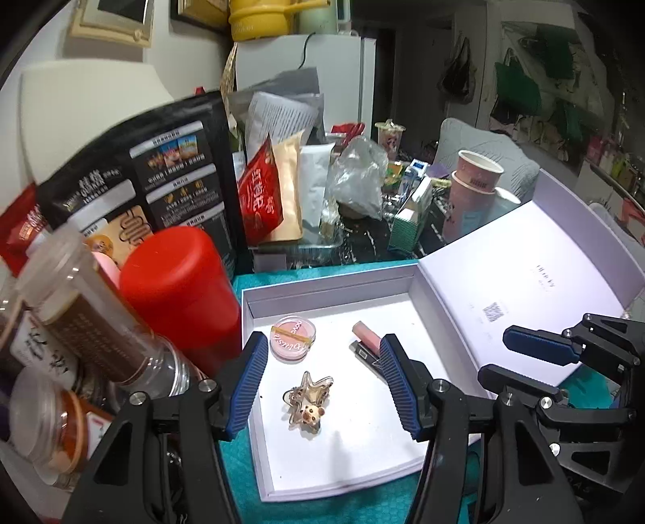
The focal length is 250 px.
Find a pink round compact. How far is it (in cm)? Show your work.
Position in the image: (292, 333)
Endpoints: (271, 331), (311, 344)
Size in pixels = √((311 − 271)² + (344 − 331)²) = 42 px
Real size ≈ 5.0 cm
Distance = focal length × real size / size in pixels = 250 × 5.0 / 42 = 29.8 cm
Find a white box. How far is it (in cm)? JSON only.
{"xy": [509, 255], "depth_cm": 24.1}
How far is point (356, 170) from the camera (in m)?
0.352
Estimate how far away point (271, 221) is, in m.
0.301
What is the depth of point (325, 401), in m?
0.236
